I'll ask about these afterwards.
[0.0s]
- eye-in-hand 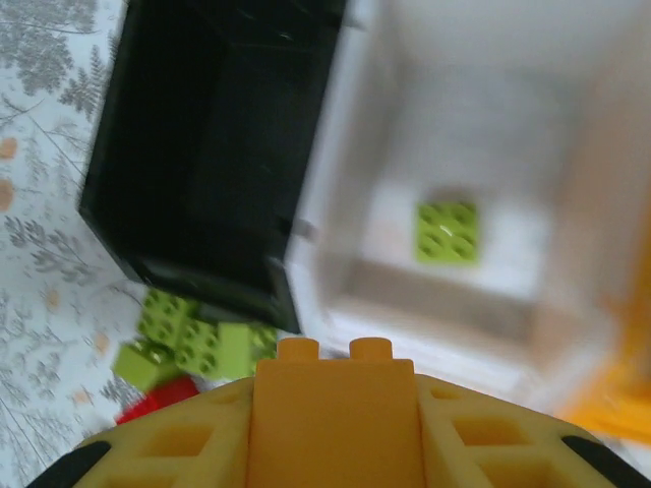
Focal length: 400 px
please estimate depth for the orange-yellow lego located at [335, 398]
I'd estimate 7.7 centimetres.
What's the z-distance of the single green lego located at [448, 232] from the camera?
I'd say 20.1 centimetres.
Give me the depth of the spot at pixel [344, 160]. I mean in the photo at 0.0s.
Maybe 17.0 centimetres.
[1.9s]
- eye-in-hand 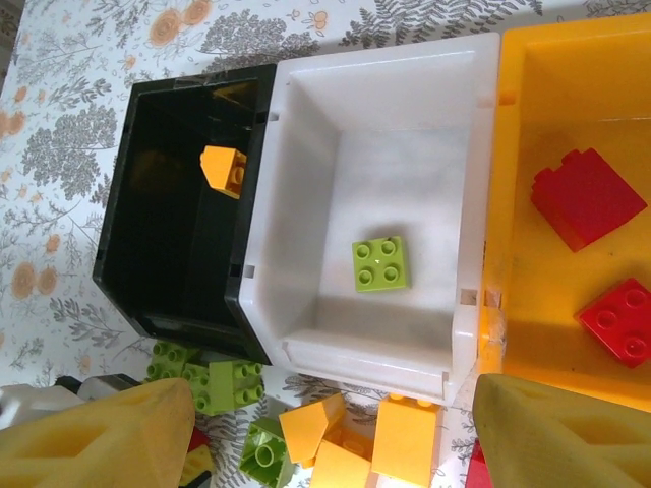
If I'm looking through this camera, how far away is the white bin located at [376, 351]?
Roughly 22.1 centimetres.
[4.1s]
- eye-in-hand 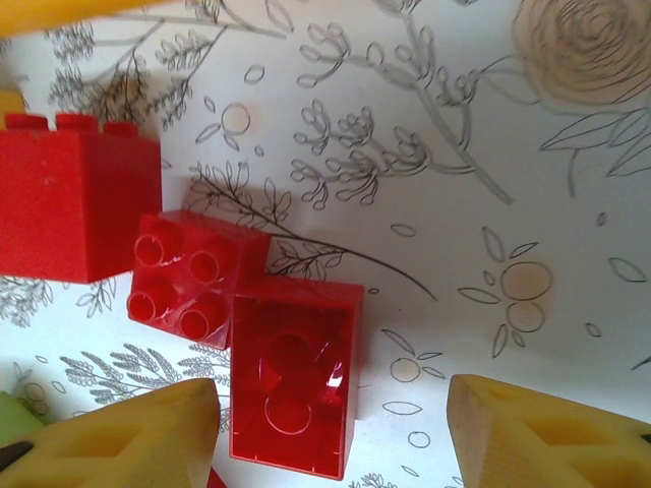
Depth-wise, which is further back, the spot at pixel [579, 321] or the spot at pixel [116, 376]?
The spot at pixel [116, 376] is more distant.
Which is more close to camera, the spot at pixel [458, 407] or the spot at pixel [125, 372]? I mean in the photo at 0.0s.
Looks like the spot at pixel [458, 407].
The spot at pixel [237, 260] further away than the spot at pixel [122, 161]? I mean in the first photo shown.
Yes
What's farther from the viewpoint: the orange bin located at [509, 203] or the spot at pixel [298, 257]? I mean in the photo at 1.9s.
The more distant is the spot at pixel [298, 257].
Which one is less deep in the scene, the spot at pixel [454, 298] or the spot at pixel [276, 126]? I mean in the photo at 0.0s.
That's the spot at pixel [454, 298].
